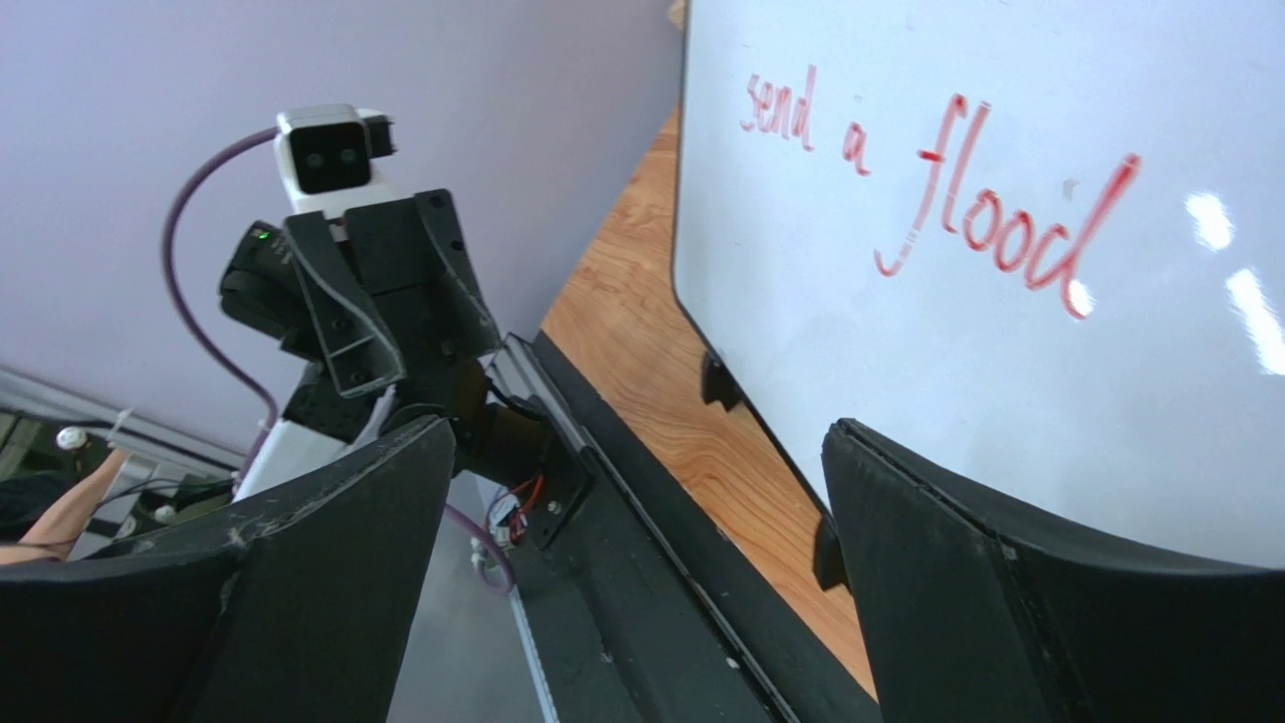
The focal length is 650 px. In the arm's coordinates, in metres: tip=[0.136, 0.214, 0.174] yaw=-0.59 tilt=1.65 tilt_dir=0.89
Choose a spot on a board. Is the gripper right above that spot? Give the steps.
Board: at (979, 252)
Going straight down, the gripper lands at: (1012, 637)
Offset right in the picture ≈ 0.072 m, ignoring height (the point only appears left of the landing spot because of the viewpoint)
Offset up in the picture ≈ 0.053 m
Picture right, in the arm's axes = (cos(yaw), sin(yaw)) = (cos(-0.59), sin(-0.59)) = (0.831, -0.556)
Picture up, in the arm's axes = (-sin(yaw), cos(yaw)) = (0.556, 0.831)
Move = offset right × picture right + offset up × picture up = 0.072 × (0.831, -0.556) + 0.053 × (0.556, 0.831) = (0.089, 0.004) m
New position = tip + move = (0.136, 0.214) + (0.089, 0.004) = (0.225, 0.218) m
Distance to move = √(0.089² + 0.004²) = 0.089 m
Lined up (within 0.02 m)? 0.089 ≥ 0.02, so no
